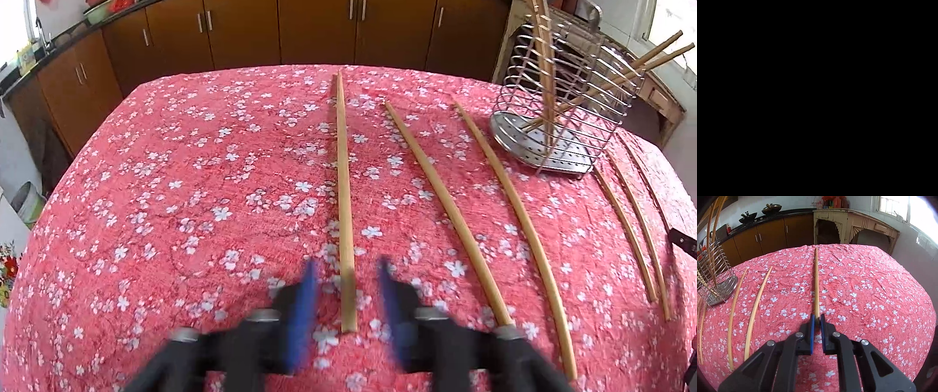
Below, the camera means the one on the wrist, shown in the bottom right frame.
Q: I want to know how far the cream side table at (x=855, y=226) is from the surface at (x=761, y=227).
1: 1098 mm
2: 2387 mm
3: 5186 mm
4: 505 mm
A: 1: 1098 mm
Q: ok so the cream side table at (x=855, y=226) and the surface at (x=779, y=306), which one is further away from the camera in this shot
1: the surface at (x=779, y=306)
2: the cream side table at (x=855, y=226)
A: 2: the cream side table at (x=855, y=226)
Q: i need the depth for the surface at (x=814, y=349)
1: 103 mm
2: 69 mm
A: 1: 103 mm
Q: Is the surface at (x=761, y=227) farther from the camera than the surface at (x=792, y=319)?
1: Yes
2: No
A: 1: Yes
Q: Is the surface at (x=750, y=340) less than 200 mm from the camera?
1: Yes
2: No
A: 1: Yes
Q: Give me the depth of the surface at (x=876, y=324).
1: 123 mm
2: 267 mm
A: 1: 123 mm
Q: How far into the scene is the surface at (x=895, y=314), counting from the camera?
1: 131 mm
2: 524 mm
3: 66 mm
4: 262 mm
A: 1: 131 mm
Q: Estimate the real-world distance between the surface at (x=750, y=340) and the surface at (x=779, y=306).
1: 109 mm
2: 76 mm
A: 2: 76 mm
